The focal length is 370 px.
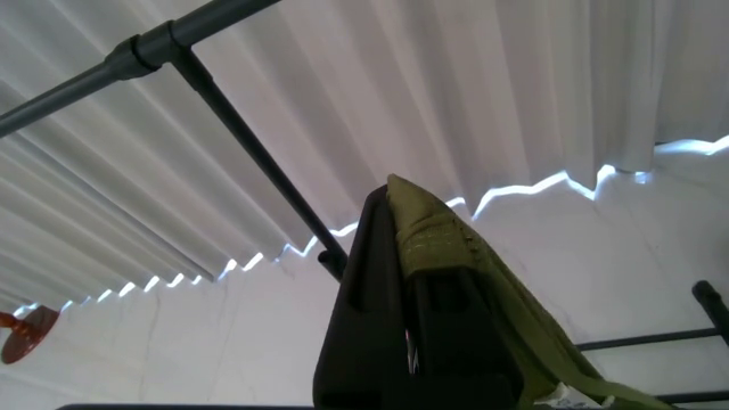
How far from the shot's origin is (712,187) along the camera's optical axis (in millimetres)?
1164

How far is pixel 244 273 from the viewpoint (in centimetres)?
182.6

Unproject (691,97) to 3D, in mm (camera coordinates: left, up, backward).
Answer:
(-1011, 338, -1123)

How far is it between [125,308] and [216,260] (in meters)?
0.713

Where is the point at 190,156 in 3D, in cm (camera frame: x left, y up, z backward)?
(66.1, 19.0, -138.7)

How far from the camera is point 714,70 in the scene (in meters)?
1.052

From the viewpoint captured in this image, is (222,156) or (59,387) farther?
(59,387)

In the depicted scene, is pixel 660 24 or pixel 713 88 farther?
pixel 713 88

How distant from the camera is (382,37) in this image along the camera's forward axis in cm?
104.1

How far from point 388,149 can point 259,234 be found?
2.508 ft

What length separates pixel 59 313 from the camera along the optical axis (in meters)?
2.312

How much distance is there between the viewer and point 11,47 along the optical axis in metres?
1.112

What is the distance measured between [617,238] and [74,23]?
5.873ft

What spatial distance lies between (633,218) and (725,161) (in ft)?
1.144

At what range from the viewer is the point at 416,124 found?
1262 mm

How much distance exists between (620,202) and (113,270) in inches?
94.32

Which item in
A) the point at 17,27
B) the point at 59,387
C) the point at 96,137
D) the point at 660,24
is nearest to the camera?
the point at 660,24

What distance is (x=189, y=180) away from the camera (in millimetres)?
1451

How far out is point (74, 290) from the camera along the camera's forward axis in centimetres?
217.5

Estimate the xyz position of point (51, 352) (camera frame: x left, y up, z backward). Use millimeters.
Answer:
(1834, -857, -2114)

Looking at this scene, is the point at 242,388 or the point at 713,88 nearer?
the point at 713,88

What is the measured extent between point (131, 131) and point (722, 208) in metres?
1.949

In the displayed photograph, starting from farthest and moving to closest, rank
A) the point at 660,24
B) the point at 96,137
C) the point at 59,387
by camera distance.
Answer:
the point at 59,387 → the point at 96,137 → the point at 660,24
